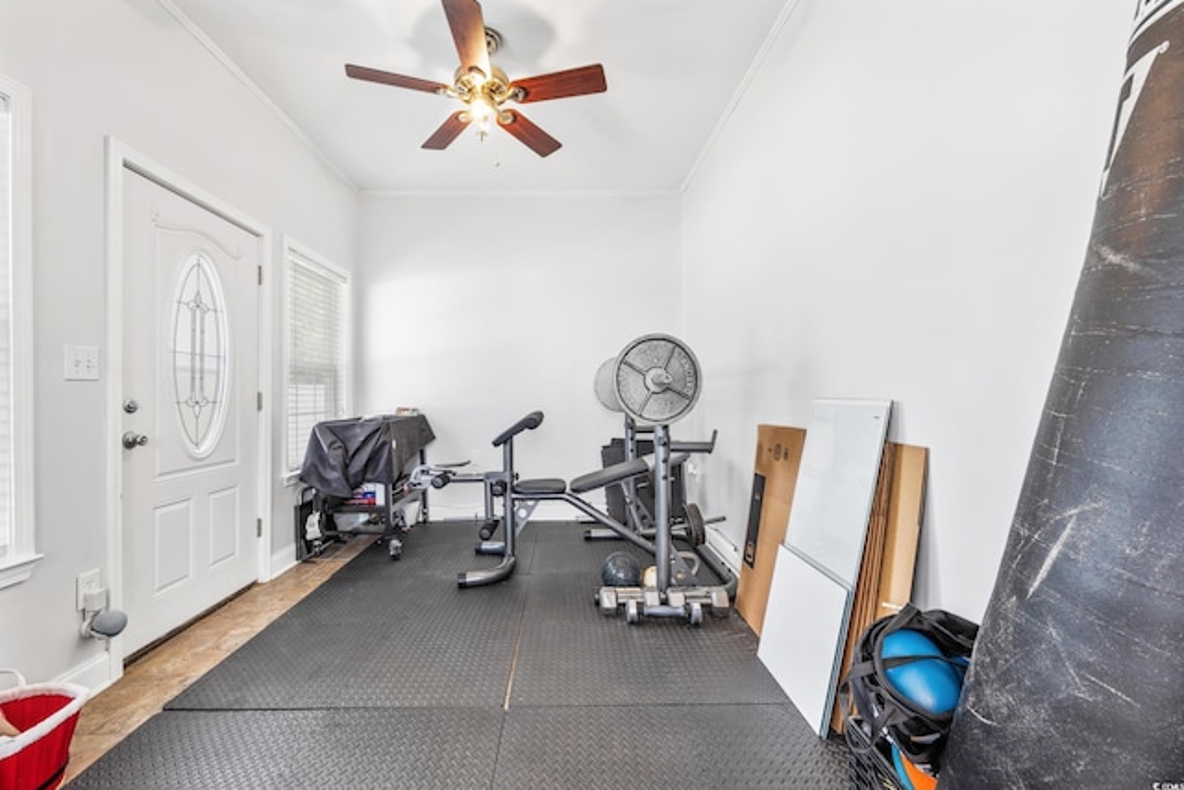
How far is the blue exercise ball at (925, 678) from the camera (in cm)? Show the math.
Opposite edges: (885, 635), (954, 709)
True span: about 20.8 cm
Span in the image = sqrt((954 - 885)^2 + (709 - 635)^2) = 101 px
Focal length: about 490 px
Distance from the camera = focal length * true span / span in the image = 490 * 20.8 / 101 = 100.9 cm
